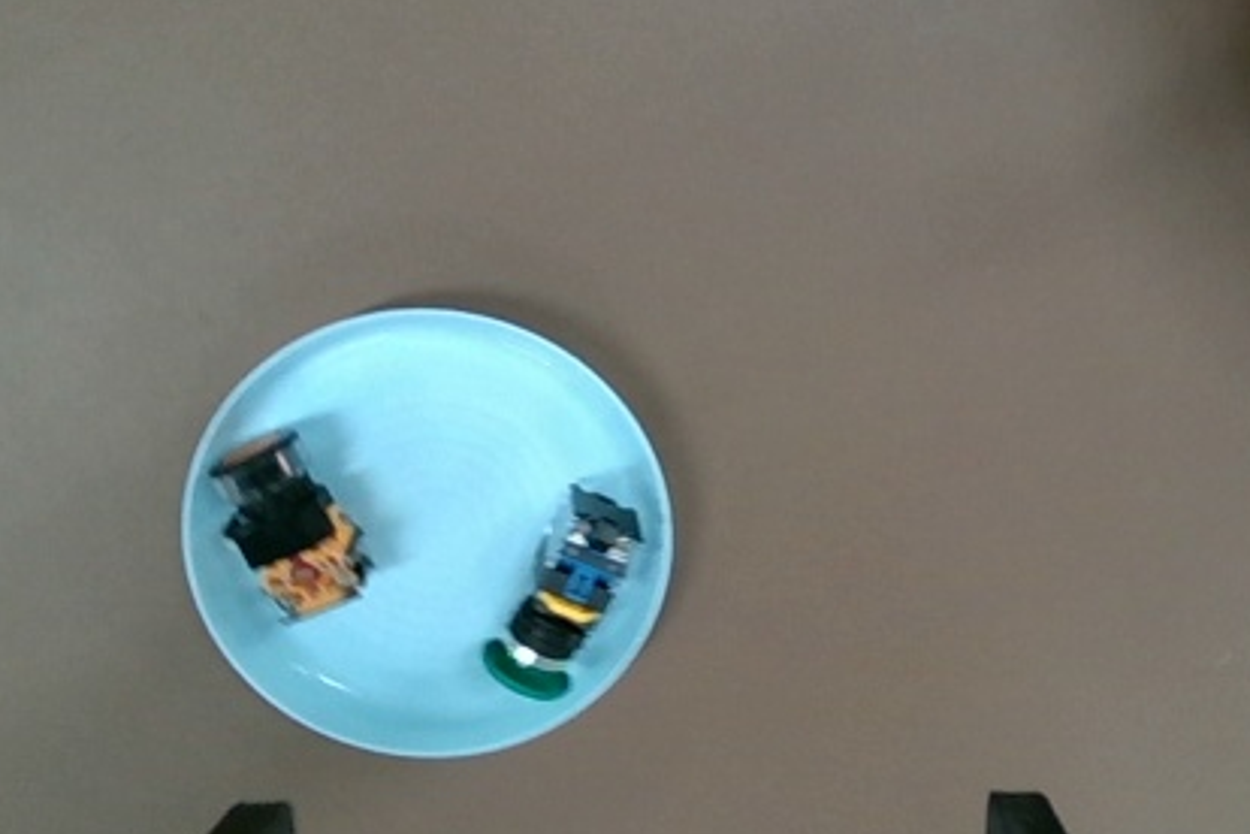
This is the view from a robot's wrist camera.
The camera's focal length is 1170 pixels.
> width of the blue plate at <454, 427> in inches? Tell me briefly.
Close to 7.3 inches.
